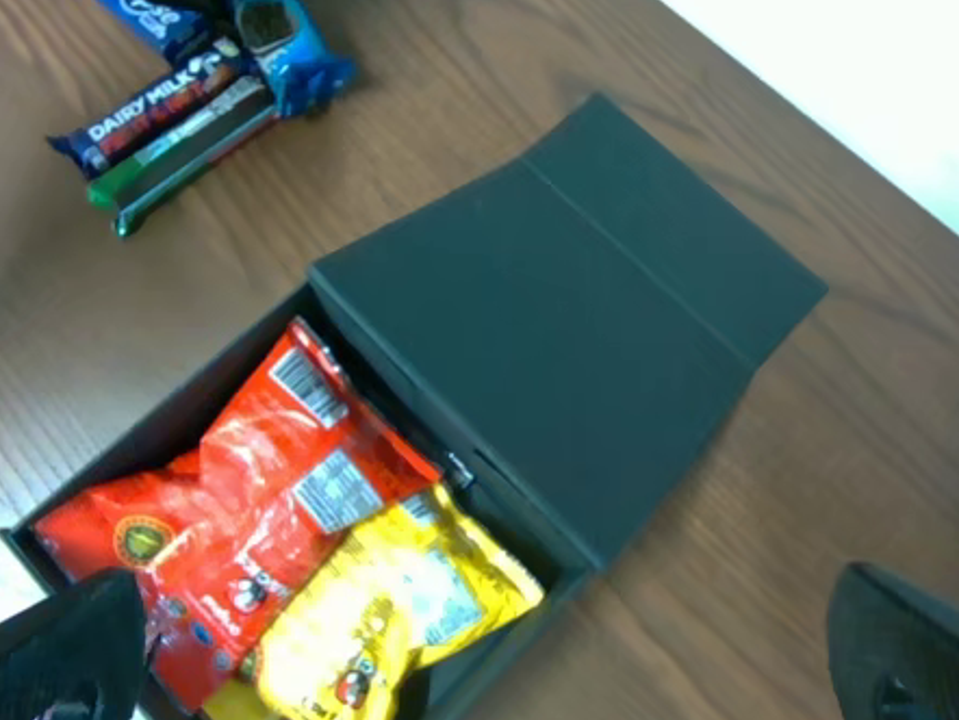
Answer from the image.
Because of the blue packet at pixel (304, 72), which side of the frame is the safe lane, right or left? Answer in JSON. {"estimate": "right"}
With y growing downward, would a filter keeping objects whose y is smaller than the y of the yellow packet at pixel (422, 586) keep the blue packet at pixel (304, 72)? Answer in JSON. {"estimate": "yes"}
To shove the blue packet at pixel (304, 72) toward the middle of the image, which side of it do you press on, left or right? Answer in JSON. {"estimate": "left"}
